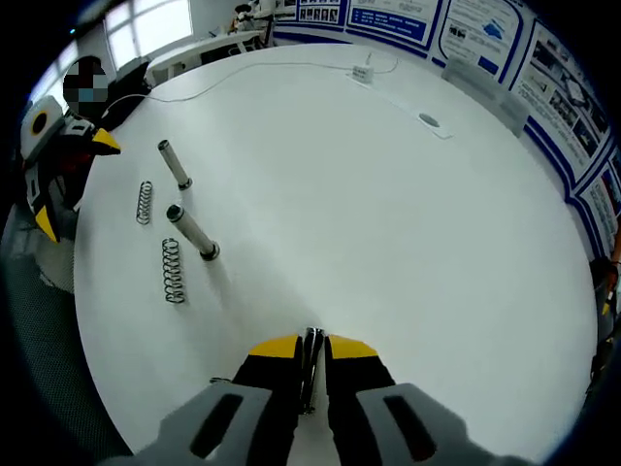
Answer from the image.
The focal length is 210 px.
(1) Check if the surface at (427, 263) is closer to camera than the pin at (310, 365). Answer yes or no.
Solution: no
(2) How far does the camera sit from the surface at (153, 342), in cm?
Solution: 11.0 cm
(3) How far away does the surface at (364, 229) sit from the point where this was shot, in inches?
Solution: 6.5 in
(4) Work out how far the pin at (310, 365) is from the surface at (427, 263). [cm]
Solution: 12.3 cm
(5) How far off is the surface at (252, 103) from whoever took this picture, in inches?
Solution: 10.1 in
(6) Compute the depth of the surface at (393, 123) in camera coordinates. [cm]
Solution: 25.1 cm
